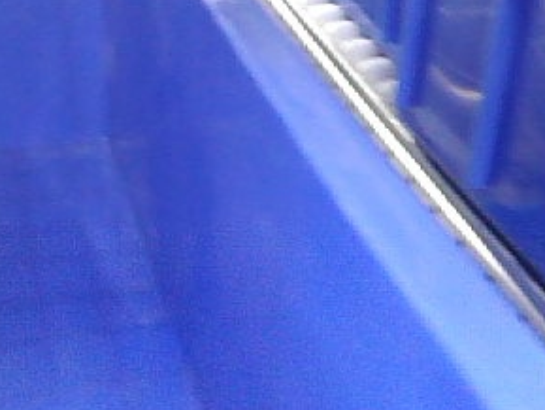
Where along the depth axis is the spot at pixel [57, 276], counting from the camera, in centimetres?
~44.9 cm

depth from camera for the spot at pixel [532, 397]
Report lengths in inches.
~6.2 in

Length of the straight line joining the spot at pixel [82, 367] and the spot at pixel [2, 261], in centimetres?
~9.2 cm

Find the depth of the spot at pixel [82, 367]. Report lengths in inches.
~15.5 in

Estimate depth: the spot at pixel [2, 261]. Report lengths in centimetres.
~45.8 cm

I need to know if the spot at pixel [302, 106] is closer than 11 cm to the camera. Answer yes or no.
no

